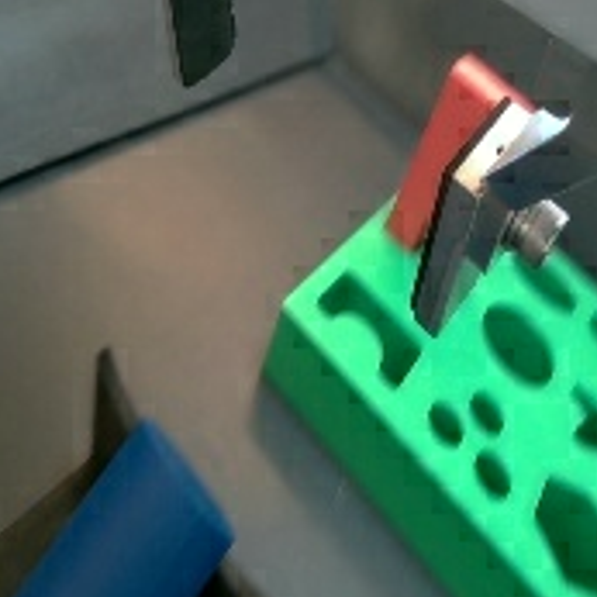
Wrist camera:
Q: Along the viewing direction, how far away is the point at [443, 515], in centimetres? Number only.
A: 29.8
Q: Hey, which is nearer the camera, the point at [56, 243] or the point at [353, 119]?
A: point at [56, 243]
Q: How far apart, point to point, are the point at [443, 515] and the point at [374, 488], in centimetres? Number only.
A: 4.3
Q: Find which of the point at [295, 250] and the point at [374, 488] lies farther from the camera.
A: point at [295, 250]
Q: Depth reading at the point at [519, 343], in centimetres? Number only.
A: 39.9
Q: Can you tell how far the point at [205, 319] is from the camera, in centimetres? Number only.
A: 36.2
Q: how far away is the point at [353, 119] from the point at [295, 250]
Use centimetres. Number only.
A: 17.9
